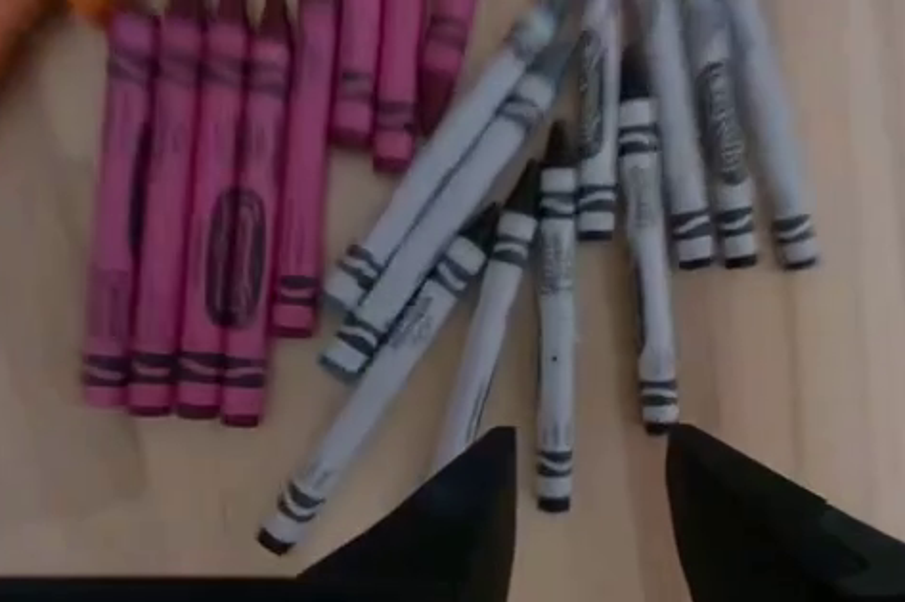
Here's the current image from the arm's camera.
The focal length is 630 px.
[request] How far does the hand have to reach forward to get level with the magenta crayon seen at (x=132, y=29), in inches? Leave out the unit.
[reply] 1.5
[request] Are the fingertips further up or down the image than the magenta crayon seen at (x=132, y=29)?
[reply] Down
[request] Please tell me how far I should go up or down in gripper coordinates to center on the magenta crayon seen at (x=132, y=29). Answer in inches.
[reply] up: 2.8
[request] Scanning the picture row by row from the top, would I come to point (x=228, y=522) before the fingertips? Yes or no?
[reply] No
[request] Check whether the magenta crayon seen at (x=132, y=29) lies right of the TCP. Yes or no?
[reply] No
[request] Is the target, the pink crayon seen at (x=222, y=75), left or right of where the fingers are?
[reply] left
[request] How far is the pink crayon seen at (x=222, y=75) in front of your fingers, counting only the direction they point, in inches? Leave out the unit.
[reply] 1.6
